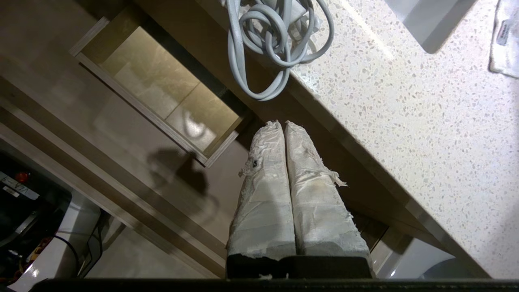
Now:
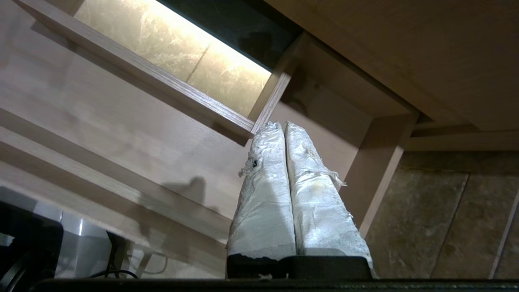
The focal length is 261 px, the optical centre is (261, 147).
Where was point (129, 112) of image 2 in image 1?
[131, 129]
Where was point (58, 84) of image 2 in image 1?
[88, 102]
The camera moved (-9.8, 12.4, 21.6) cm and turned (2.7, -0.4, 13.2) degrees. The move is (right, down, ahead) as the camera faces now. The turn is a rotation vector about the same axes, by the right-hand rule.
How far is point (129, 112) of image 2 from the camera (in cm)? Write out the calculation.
Same point in image 1: (131, 129)
Lens distortion: small
With the camera's turn undone = (131, 129) rotated by (-2.7, 0.4, -13.2) degrees = (134, 171)
Shift in y = 171 − 112 = 59 px
Pixels from centre = 171 − 147 = 24 px
Depth = (focal length × move down − pixels from centre × move ahead) / shift = (261 × 12.4 − 24 × 21.6) / 59 = (3236.4 − 518.4) / 59 = 2718 / 59 = 46.1 cm
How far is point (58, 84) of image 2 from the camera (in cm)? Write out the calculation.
Same point in image 1: (88, 102)
Lens distortion: small
With the camera's turn undone = (88, 102) rotated by (-2.7, 0.4, -13.2) degrees = (87, 155)
Shift in y = 155 − 84 = 71 px
Pixels from centre = 155 − 147 = 8 px
Depth = (focal length × move down − pixels from centre × move ahead) / shift = (261 × 12.4 − 8 × 21.6) / 71 = (3236.4 − 172.8) / 71 = 3063.6 / 71 = 43.1 cm
